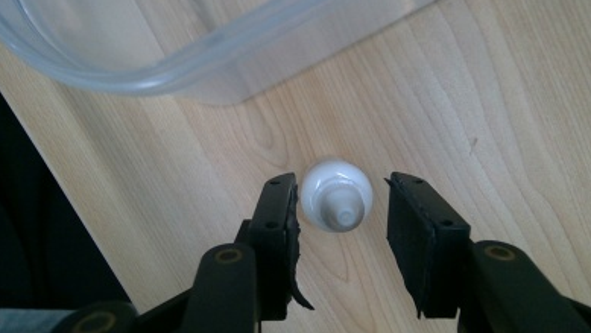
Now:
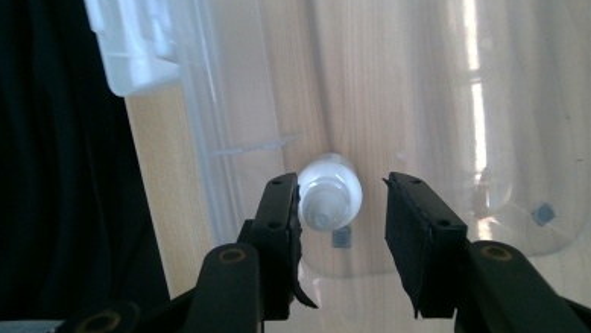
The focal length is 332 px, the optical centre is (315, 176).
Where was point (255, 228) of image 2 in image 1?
on the gripper
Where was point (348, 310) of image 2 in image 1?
[264, 139]
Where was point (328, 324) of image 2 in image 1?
[249, 163]
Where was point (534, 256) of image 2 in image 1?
[433, 1]
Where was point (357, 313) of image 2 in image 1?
[275, 138]
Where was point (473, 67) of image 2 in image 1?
out of view
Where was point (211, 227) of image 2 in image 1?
[81, 96]
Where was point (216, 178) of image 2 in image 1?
[65, 37]
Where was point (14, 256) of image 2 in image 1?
out of view
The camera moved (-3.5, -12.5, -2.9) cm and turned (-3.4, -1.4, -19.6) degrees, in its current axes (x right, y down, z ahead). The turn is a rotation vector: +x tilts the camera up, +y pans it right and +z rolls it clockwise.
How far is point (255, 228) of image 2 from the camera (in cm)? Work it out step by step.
In image 1: it moves with the camera, so can't triangulate
Depth by eye ≈ 7.5 cm
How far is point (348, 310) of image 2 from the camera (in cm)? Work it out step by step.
In image 1: (264, 139)
Lens distortion: small
With the camera's turn undone = (264, 139) rotated by (3.4, 1.4, 19.6) degrees = (290, 106)
Parallax in y = 106 − 310 = -204 px
Pixels from centre = 106 − 176 = -70 px
Depth = (focal length × move down − pixels from centre × move ahead) ÷ parallax = (332 × (-12.5) − (-70) × (-2.9)) ÷ (-204) = (-4150 − 203) ÷ (-204) = -4353 ÷ (-204) = 21.3 cm
